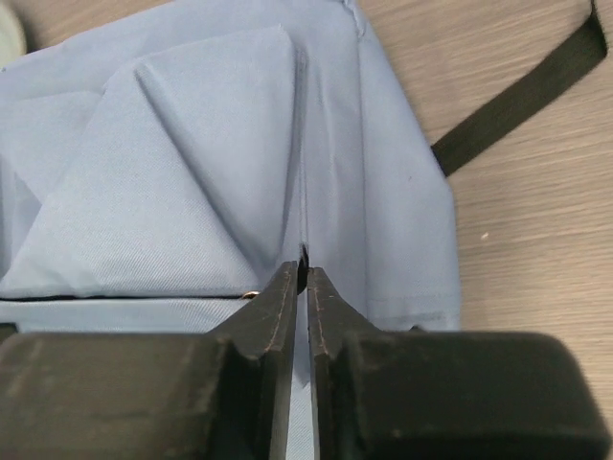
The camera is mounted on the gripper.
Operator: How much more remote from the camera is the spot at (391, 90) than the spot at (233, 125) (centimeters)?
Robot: Estimated 3.1 centimeters.
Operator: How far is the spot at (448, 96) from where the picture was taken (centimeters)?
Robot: The depth is 25.9 centimeters.
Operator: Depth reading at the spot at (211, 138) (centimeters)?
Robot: Looks like 20.0 centimeters.
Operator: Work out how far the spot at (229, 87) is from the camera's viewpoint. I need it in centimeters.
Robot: Looks like 20.0 centimeters.
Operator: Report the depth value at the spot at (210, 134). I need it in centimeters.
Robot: Roughly 20.0 centimeters.
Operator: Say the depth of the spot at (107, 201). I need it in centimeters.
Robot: About 19.5 centimeters from the camera.
